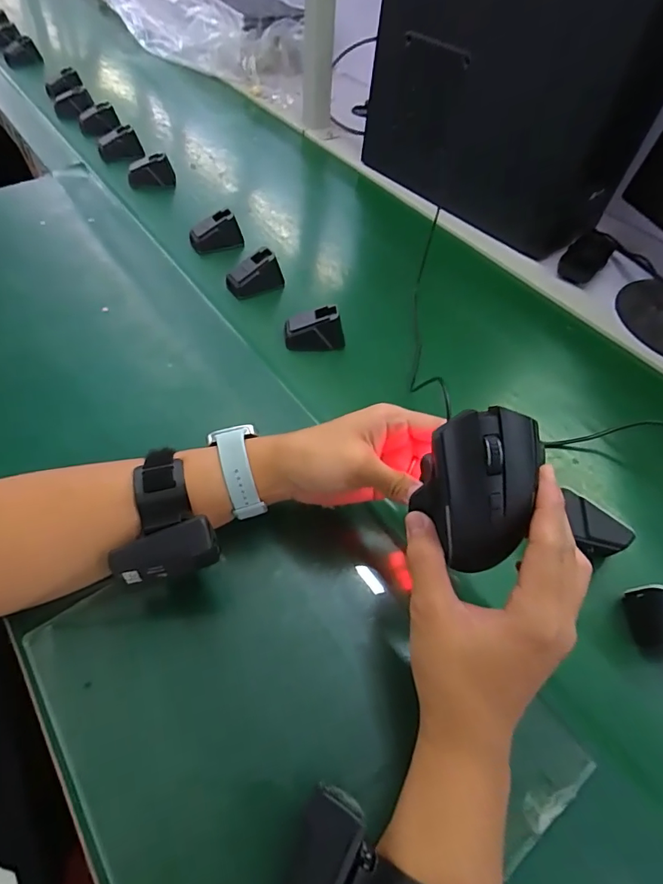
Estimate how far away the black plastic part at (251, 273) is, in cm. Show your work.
Opposite edges: (226, 285), (280, 267)
True span ≈ 7.1 cm
Span in pixels = √((280 − 226)² + (285 − 267)²) = 57 px
Focal length ≈ 470 px
Depth = focal length × true span / span in pixels = 470 × 7.1 / 57 = 58.5 cm
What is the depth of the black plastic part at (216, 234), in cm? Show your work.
Opposite edges: (189, 240), (239, 226)
True span ≈ 7.1 cm
Span in pixels = √((239 − 189)² + (240 − 226)²) = 52 px
Depth = focal length × true span / span in pixels = 470 × 7.1 / 52 = 64.2 cm
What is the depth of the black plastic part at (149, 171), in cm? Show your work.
Opposite edges: (127, 174), (175, 174)
True span ≈ 7.4 cm
Span in pixels = 175 − 127 = 48 px
Depth = focal length × true span / span in pixels = 470 × 7.4 / 48 = 72.5 cm
